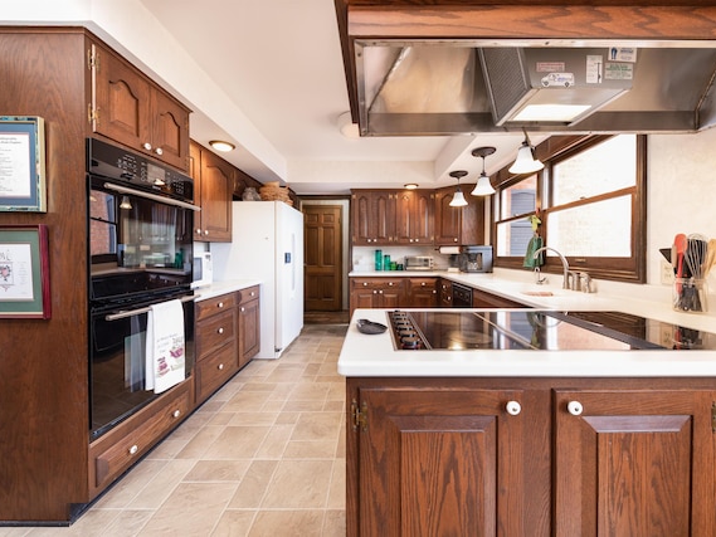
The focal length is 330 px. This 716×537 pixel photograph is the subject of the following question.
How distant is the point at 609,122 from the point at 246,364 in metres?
3.34

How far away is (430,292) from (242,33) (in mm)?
3433

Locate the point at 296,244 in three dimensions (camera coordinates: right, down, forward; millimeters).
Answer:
(-763, -299, 4123)

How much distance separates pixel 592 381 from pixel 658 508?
34cm

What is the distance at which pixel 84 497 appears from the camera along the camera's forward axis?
4.74ft

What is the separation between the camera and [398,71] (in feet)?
3.71

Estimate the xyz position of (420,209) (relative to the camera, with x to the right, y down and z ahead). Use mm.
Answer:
(928, -859, 4702)

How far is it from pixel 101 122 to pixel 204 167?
148cm

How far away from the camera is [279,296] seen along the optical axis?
3646mm

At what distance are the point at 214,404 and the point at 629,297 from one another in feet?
9.68

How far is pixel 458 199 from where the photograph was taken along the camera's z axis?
3556 millimetres

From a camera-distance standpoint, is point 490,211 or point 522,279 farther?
point 490,211

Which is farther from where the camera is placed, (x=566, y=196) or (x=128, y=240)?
(x=566, y=196)

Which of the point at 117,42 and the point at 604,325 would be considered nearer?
the point at 604,325

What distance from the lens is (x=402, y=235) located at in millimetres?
4720

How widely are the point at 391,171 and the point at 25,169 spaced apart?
11.6ft

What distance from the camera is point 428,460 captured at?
0.79 m

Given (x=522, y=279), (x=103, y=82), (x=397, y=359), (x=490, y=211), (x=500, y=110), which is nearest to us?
(x=397, y=359)

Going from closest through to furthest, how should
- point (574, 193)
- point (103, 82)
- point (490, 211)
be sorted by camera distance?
1. point (103, 82)
2. point (574, 193)
3. point (490, 211)

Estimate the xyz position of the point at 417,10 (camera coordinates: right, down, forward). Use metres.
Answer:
(0.15, -0.63, 0.79)

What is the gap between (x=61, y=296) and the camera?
1.42 m

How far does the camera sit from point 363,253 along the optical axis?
511 cm

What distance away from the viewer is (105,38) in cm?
148
